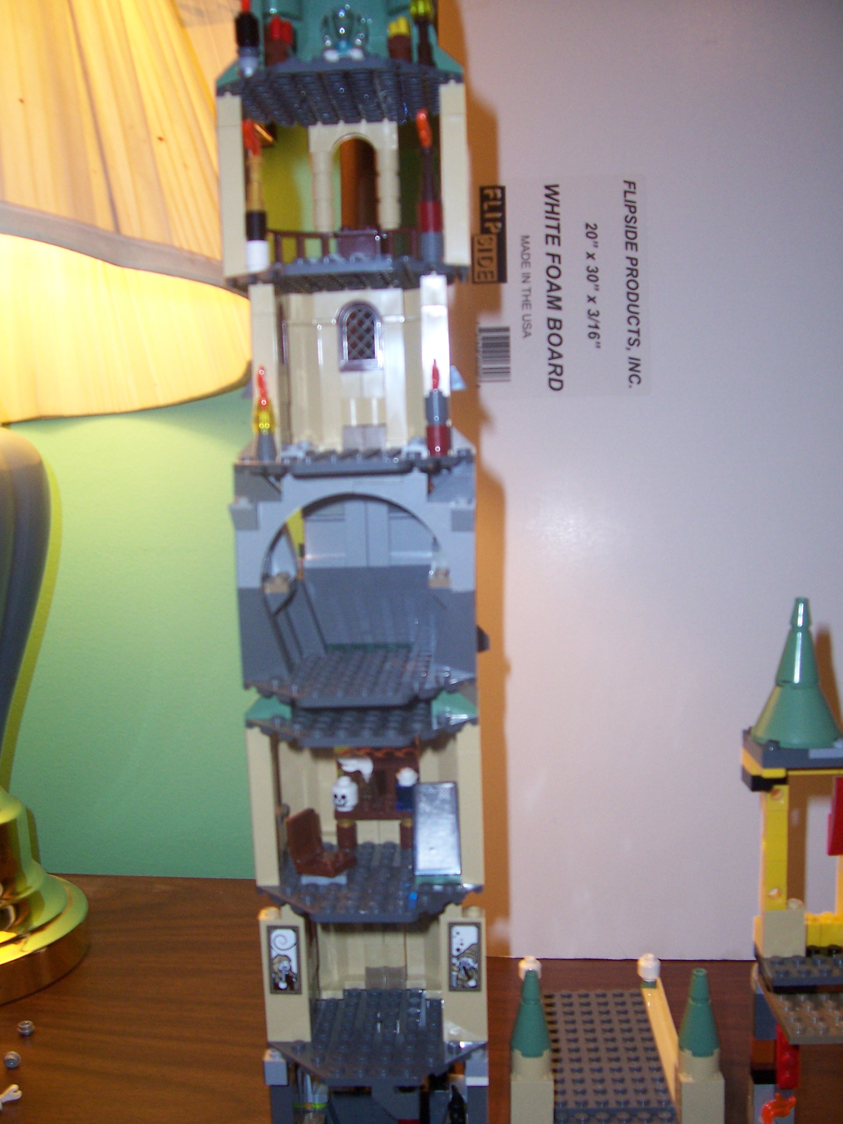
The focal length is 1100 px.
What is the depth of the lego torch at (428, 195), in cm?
35.5
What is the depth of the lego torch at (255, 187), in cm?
35.5
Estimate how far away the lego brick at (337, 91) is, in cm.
37.2
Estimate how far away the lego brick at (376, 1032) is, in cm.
41.9
